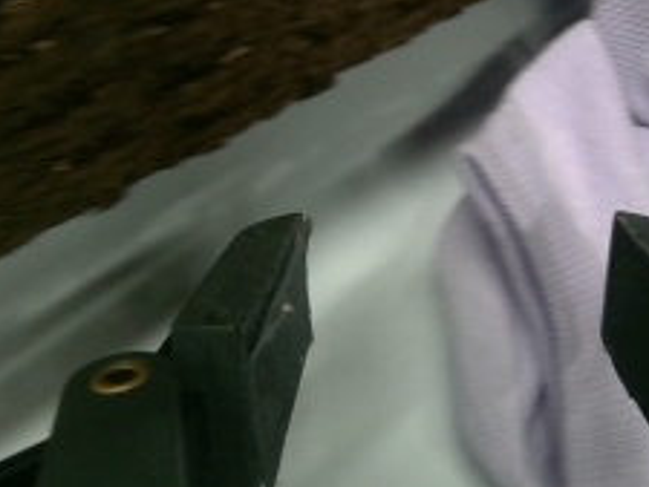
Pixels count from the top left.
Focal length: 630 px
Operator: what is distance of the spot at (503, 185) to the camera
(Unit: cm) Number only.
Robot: 10.3
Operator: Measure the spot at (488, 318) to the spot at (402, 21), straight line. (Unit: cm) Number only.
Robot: 7.0
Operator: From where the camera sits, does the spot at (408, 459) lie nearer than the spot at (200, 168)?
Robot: Yes.
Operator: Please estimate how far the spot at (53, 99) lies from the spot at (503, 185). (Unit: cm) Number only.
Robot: 7.6
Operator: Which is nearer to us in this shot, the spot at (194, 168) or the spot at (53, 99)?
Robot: spot at (53, 99)
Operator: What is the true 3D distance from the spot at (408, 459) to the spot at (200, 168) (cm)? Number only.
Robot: 7.6
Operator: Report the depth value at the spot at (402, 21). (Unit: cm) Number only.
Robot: 14.2
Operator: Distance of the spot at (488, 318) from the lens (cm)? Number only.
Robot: 12.6
